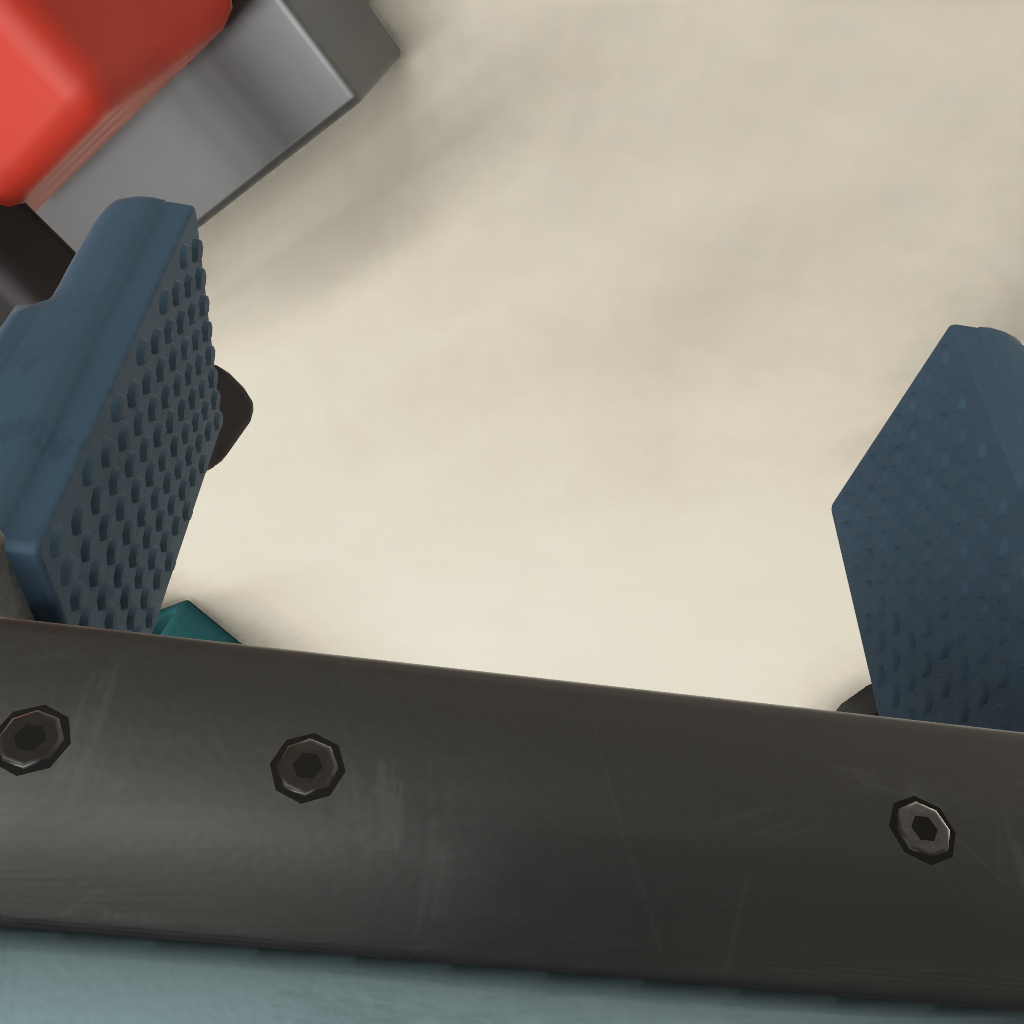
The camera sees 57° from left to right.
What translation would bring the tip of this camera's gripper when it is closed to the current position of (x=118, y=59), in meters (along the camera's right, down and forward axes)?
(-0.068, -0.052, 0.016)

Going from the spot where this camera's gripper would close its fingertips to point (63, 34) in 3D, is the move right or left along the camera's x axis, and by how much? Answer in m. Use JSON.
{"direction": "left", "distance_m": 0.073}

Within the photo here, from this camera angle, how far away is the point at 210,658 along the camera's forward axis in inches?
2.60

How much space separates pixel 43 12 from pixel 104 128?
0.025 m

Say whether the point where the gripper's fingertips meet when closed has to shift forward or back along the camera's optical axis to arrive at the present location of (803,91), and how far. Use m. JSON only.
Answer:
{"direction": "forward", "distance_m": 0.055}

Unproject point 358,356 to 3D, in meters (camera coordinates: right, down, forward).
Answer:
(-0.044, -0.044, 0.266)

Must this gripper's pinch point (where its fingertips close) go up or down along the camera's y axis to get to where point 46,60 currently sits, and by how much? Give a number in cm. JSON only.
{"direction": "up", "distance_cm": 4.8}

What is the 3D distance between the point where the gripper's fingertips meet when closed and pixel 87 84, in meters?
0.085

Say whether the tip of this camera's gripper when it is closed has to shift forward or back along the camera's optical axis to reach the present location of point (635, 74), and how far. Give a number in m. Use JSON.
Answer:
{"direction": "forward", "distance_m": 0.061}

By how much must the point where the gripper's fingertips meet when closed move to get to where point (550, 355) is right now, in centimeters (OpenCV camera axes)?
(0.4, -2.3, 11.8)

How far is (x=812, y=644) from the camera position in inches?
11.90

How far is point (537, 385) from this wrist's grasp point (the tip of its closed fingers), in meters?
0.127

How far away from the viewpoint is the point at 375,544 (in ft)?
1.072

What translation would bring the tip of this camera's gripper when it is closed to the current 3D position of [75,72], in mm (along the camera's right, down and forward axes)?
(-72, -47, 11)

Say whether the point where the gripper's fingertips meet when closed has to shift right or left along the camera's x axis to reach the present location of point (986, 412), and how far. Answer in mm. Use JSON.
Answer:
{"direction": "right", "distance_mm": 49}

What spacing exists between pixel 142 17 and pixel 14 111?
2.6cm

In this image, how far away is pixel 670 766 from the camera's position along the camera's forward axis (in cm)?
6.6

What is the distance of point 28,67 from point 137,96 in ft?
0.065

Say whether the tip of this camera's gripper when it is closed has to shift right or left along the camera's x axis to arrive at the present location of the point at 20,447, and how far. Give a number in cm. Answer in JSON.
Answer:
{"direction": "left", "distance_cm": 5.0}

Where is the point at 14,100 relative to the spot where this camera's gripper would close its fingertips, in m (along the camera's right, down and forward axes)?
(-0.083, -0.045, 0.015)
